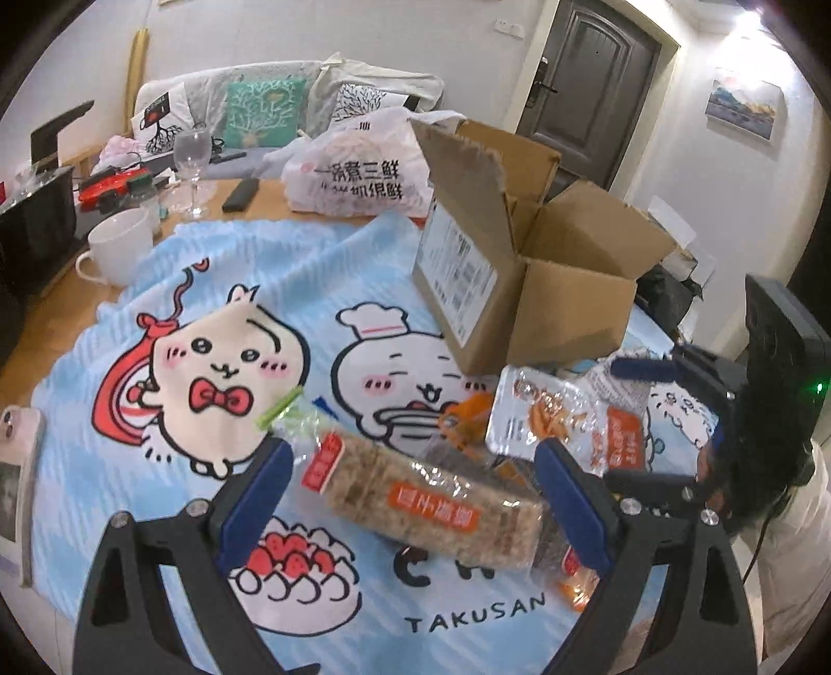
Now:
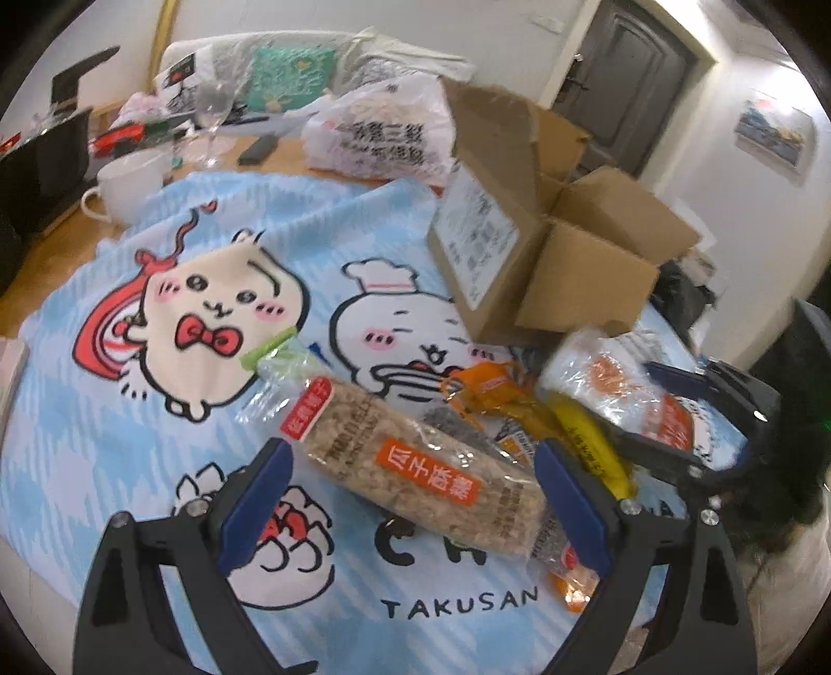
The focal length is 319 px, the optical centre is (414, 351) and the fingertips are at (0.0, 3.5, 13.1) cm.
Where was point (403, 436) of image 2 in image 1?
[408, 478]
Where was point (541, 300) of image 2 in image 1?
[524, 335]
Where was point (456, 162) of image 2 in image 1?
[433, 199]
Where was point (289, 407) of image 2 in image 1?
[306, 463]
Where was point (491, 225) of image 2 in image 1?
[471, 266]
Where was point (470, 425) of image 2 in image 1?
[468, 457]
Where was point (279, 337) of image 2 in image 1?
[288, 397]
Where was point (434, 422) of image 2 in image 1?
[435, 459]
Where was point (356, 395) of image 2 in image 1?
[364, 447]
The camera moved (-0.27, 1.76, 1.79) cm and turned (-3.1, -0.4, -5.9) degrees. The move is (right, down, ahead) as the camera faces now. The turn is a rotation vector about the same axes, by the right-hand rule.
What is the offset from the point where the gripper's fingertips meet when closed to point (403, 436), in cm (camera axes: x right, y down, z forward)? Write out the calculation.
Match in image 1: (408, 478)
Lens distortion: too large to triangulate
Depth by eye ≈ 13.5 cm
Right of the camera = (x - centre x) × depth / focal length = (403 - 414) × 13.5 / 319 = -0.5 cm
Down from the camera = (y - centre y) × depth / focal length = (436 - 351) × 13.5 / 319 = 3.6 cm
Offset = (right, down, depth) - fingertips = (-0.5, 3.6, 13.5) - (0.0, 3.5, 13.1) = (-0.5, 0.1, 0.4) cm
Between the fingers? yes
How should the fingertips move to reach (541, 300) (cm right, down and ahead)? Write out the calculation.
Match in image 1: (524, 335)
Lens distortion: too large to triangulate
Depth by eye ≈ 18.5 cm
Right of the camera ≈ 7.9 cm
Down from the camera ≈ -3.2 cm
Offset = (right, down, depth) - fingertips = (7.9, -3.2, 18.5) - (0.0, 3.5, 13.1) = (7.9, -6.7, 5.4) cm
Between the fingers? no
